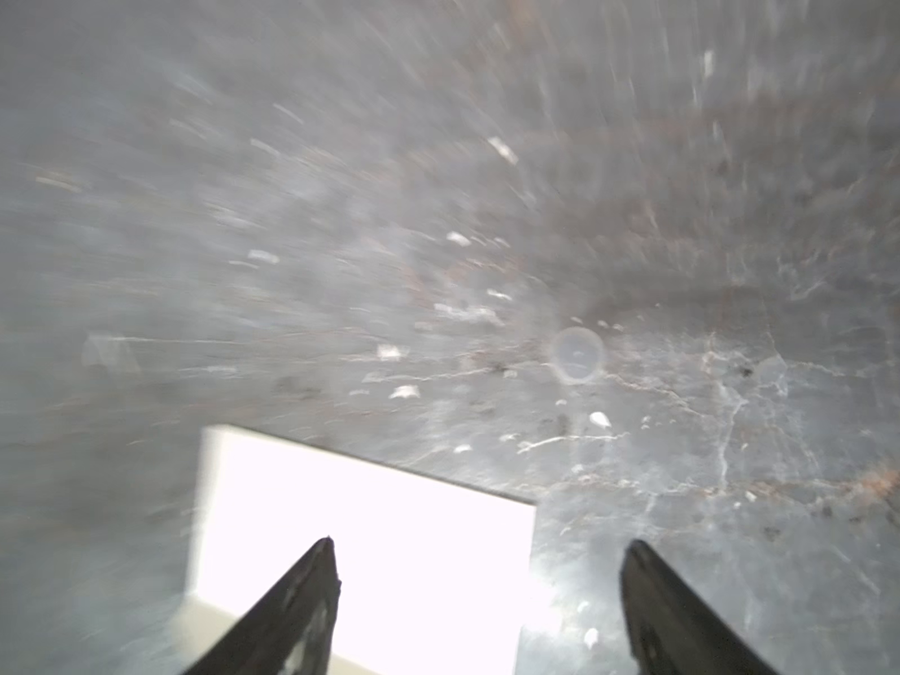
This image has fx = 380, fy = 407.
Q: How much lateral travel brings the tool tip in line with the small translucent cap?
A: The horizontal offset in the image from the tool tip to the small translucent cap is 2.1 inches to the right.
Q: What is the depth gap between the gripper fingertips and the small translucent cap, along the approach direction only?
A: Projected onto the approach axis, the distance from the fingertips to the small translucent cap comes to 4.6 inches.
